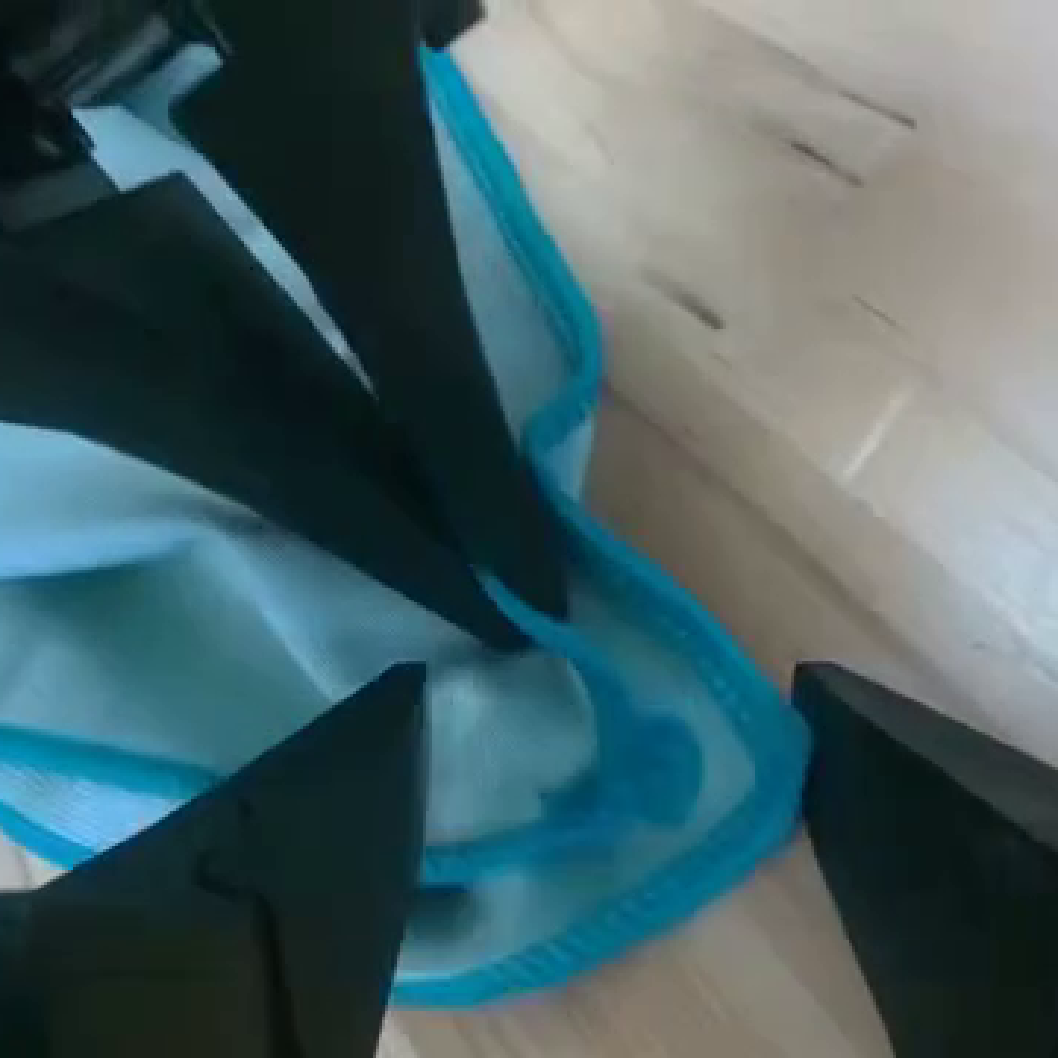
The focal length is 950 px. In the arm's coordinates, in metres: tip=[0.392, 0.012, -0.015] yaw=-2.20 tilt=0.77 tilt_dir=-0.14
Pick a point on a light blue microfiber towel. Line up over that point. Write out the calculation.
Light blue microfiber towel: at (1, 615)
Spot straight below the gripper: (615, 694)
Offset right in the image ≈ -0.098 m
Offset up in the image ≈ 0.017 m
Image right, in the arm's axes = (cos(yaw), sin(yaw)) = (cos(-2.20), sin(-2.20)) = (-0.589, -0.808)
Image up, in the arm's axes = (-sin(yaw), cos(yaw)) = (0.808, -0.589)
Move = offset right · image right + offset up · image up = -0.098 · (-0.589, -0.808) + 0.017 · (0.808, -0.589) = (0.071, 0.069) m
Goal = tip + move = (0.392, 0.012) + (0.071, 0.069) = (0.463, 0.081) m
Distance to move = √(0.071² + 0.069²) = 0.099 m
Lined up before the move (within 0.02 m)? 0.099 ≥ 0.02, so no
